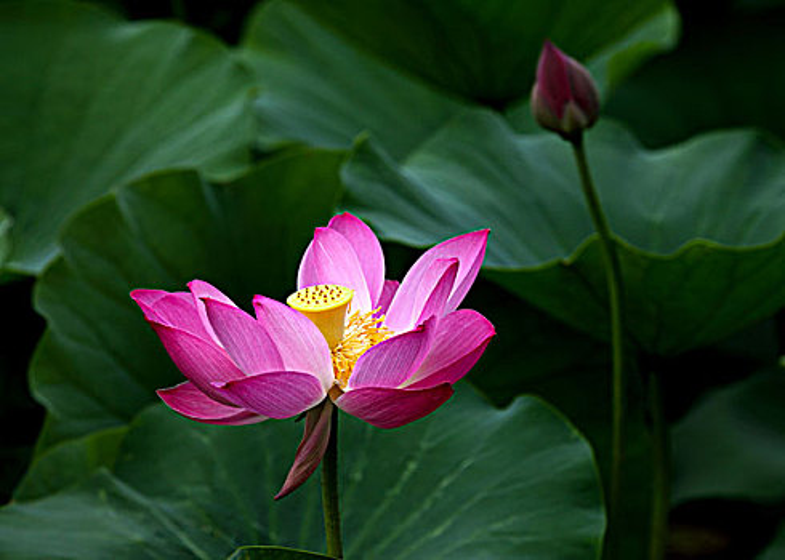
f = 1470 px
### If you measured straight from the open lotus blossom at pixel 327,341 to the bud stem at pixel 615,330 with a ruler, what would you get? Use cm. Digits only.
35.0

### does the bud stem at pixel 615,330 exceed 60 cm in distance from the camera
yes

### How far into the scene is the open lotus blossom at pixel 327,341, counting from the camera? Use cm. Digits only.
80.4

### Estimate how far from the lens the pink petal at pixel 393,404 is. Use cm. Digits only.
76.3

